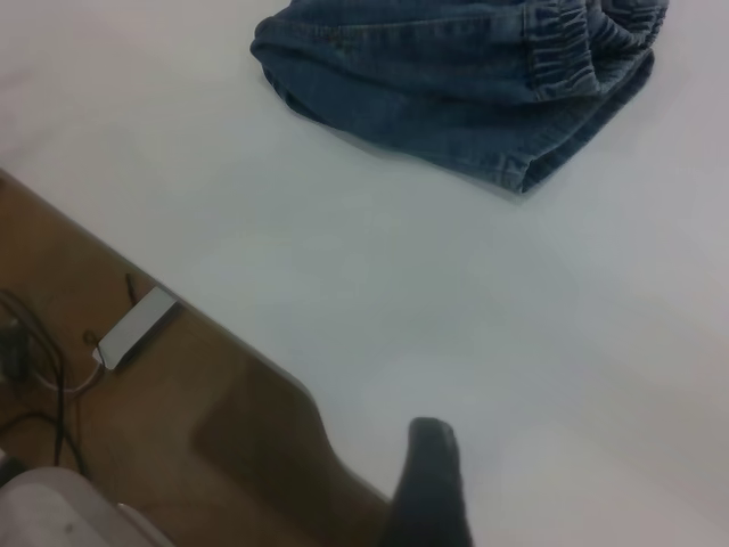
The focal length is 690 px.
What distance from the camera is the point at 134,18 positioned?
629 millimetres

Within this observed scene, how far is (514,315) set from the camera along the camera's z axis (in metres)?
0.46

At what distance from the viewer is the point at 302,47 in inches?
21.16

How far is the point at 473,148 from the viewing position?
50.3cm

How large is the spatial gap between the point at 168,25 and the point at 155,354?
36.01 inches

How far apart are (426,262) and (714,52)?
303mm

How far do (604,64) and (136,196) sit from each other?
361 mm

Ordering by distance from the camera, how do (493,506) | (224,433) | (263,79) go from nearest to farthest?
1. (493,506)
2. (263,79)
3. (224,433)

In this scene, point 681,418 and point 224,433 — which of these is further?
point 224,433

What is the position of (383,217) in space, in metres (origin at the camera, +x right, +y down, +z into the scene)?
(0.018, -0.046, 0.504)

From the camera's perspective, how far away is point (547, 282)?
468 millimetres

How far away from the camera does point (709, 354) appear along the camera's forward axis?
1.426 feet

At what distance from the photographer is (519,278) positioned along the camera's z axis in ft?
1.54

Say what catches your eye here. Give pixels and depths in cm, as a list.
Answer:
- pants (456,81): 51.1 cm
- white box (137,328): 142.0 cm

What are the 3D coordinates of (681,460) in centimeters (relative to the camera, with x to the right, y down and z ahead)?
(18.7, 10.5, 40.5)

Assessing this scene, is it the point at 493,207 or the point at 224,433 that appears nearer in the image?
the point at 493,207

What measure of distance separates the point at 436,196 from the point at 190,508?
966 mm

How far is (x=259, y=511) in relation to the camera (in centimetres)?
125.6
